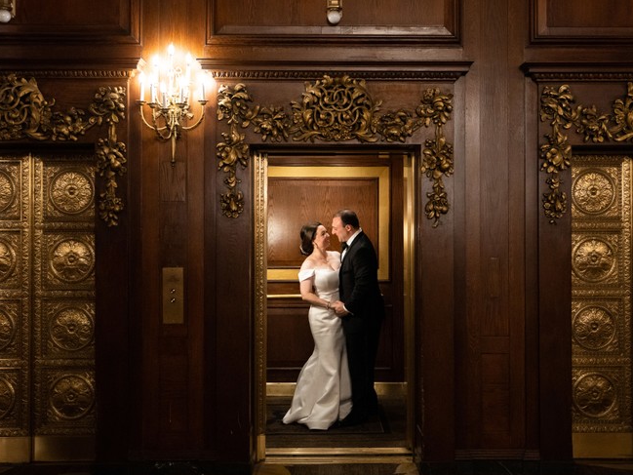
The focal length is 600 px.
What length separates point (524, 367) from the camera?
14.0ft

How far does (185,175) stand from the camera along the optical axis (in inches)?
170

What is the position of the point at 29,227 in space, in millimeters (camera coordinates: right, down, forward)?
(-2137, -72, 4590)

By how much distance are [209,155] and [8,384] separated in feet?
7.59

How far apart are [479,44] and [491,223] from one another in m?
1.28

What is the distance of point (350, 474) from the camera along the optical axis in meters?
4.24

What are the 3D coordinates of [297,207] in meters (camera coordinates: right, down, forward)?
(-0.20, -0.33, 6.65)

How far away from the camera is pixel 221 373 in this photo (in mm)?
4310

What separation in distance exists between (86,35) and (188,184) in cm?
127

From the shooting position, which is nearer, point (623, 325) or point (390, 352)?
point (623, 325)

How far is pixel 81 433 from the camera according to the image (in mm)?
4570

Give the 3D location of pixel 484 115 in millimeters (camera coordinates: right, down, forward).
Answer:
(1196, -869, 4278)

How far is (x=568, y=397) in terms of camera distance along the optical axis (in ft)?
14.0

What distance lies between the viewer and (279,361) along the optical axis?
6.61m

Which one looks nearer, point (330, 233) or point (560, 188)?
point (560, 188)

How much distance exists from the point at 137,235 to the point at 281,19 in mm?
1844

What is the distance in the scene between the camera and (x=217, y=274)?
432 cm

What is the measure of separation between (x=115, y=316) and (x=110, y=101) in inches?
59.4

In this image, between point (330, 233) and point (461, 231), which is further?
point (330, 233)

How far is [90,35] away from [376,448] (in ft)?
12.2

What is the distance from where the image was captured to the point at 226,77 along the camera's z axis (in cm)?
433
